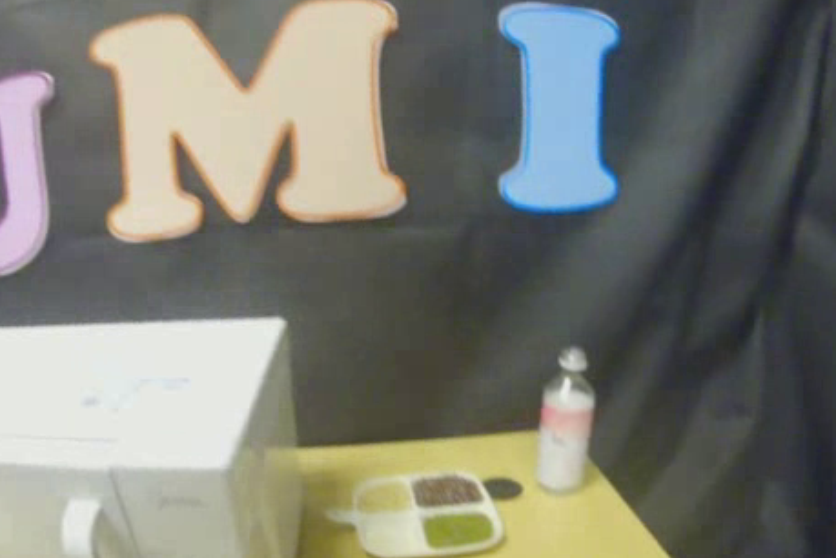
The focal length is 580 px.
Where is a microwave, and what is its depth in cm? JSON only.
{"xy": [66, 473], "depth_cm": 31.1}
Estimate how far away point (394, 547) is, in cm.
56.8
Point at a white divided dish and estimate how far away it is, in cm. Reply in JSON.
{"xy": [428, 511], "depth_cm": 62.7}
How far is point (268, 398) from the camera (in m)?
0.47
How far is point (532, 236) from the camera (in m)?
0.71
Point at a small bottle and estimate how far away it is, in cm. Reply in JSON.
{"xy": [565, 418], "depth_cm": 63.4}
